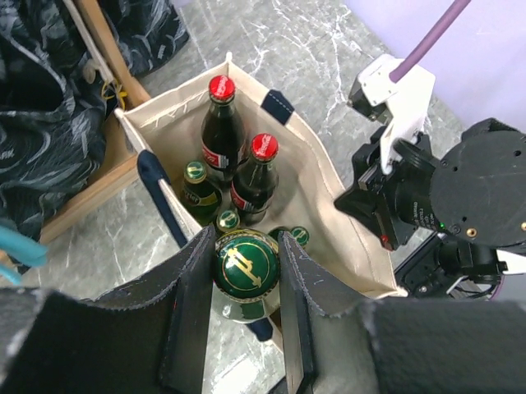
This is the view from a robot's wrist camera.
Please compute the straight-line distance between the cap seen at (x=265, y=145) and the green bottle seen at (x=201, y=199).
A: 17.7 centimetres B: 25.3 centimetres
A
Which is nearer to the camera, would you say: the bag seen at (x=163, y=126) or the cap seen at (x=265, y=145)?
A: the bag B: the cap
B
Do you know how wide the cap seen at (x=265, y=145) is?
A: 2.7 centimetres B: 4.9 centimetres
A
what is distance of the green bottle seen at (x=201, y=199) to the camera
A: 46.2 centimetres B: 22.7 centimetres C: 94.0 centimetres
A
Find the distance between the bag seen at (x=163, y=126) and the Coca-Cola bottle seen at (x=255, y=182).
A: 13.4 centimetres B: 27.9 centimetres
A
